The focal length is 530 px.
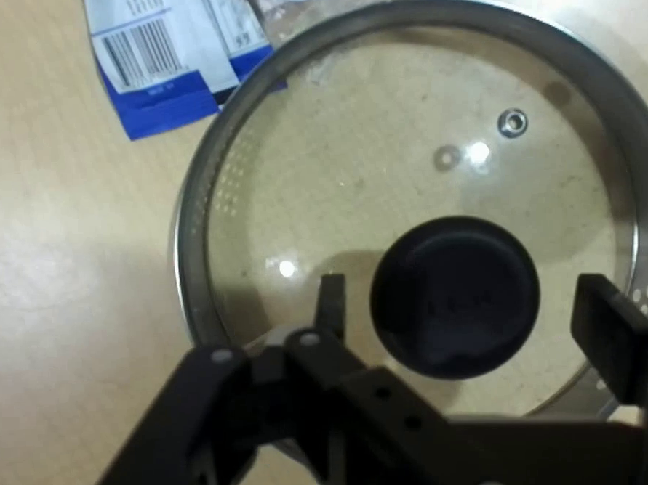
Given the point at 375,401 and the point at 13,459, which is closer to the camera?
the point at 375,401

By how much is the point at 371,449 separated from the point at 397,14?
178 millimetres

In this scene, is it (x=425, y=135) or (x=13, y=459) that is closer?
(x=425, y=135)

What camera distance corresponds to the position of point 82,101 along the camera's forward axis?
239 millimetres

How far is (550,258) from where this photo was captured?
24.1cm

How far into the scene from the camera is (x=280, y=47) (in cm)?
21.2

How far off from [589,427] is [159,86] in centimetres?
20.2

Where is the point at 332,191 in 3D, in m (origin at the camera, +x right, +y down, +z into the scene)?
(0.004, -0.023, 0.240)

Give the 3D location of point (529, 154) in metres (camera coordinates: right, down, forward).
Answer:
(0.091, -0.039, 0.232)

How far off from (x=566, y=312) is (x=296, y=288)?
0.128 meters

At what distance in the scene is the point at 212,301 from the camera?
248mm

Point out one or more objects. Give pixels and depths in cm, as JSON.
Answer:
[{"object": "blue-edged packet", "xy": [152, 60], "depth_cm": 22.2}]

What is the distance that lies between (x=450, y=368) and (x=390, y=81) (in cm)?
12.8

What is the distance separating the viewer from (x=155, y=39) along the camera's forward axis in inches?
8.64

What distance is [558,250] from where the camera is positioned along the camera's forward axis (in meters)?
0.240

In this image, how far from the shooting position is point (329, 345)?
0.117 m

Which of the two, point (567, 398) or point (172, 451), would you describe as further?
point (567, 398)

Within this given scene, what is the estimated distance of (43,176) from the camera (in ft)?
0.806
